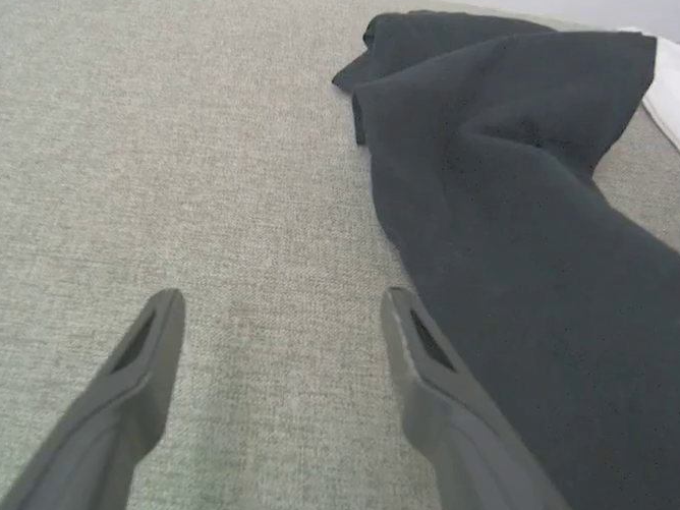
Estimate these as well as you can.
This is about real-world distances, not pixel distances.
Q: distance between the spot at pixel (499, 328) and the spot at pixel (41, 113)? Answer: They're about 18.6 cm apart.
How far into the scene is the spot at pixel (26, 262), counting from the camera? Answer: Close to 14.8 cm.
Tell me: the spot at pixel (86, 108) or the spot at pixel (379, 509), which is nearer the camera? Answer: The spot at pixel (379, 509) is nearer.
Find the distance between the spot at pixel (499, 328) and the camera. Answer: About 14.5 cm.
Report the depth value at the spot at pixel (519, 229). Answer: Maybe 15.7 cm.
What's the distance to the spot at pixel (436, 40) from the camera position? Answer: I'd estimate 20.3 cm.
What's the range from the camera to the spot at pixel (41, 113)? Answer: Somewhere near 18.9 cm.
